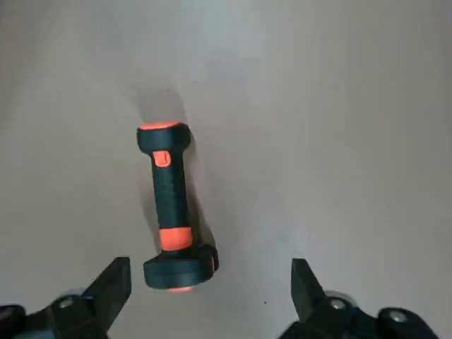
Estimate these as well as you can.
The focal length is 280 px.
(1) fingers to the scanner near (173, 205) how far
[m] Roughly is fine.
Solution: 0.12 metres
